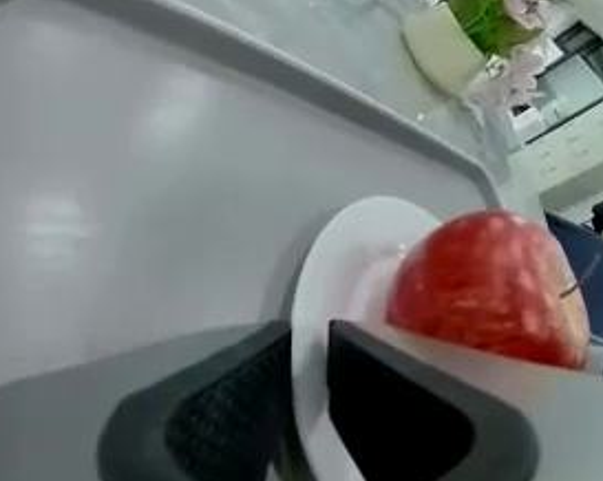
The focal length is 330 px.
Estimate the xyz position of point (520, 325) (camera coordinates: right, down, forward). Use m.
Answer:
(0.080, 0.035, 0.114)

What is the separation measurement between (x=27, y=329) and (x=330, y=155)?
0.15 meters

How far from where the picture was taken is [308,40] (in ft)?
0.78

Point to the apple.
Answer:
[487,285]

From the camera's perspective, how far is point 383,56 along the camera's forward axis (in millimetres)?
328

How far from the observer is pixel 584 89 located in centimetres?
348.2

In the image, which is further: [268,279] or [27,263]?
[268,279]

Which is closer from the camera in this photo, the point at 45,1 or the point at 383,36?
the point at 45,1

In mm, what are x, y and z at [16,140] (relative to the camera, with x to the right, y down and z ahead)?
(-90, -27, 84)

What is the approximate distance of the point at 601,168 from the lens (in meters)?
2.87

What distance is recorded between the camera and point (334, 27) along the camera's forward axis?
279mm

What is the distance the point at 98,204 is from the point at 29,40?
0.232 feet

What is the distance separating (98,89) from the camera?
10.5cm

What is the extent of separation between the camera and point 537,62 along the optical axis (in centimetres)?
33.3

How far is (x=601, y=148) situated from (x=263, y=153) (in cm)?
438.8

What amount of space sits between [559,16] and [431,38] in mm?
7272

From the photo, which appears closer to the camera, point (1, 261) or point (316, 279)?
point (1, 261)

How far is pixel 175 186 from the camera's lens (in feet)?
0.38
